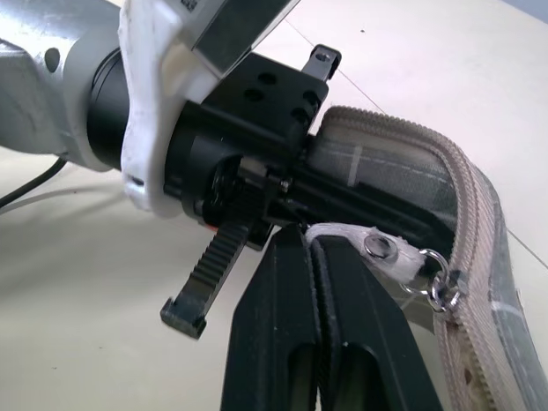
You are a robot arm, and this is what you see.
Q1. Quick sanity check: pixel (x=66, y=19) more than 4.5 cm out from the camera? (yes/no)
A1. Yes.

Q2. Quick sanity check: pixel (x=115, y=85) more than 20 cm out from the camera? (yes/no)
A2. No.

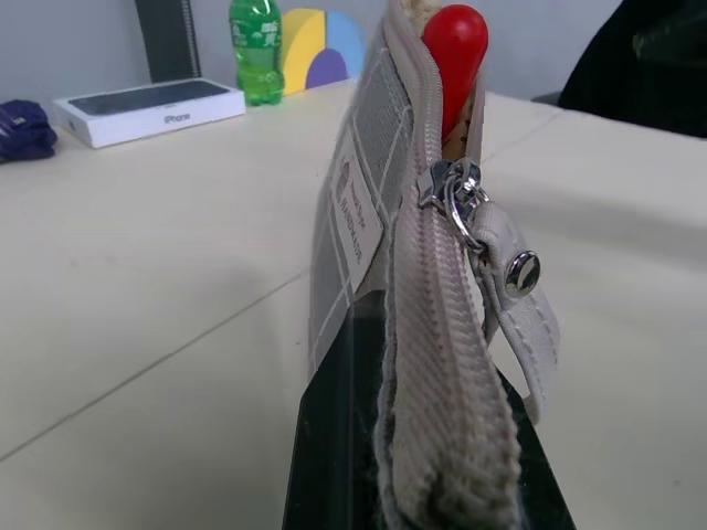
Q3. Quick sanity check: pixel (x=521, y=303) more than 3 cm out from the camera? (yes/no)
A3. Yes.

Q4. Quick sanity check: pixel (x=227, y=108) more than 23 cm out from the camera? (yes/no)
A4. Yes.

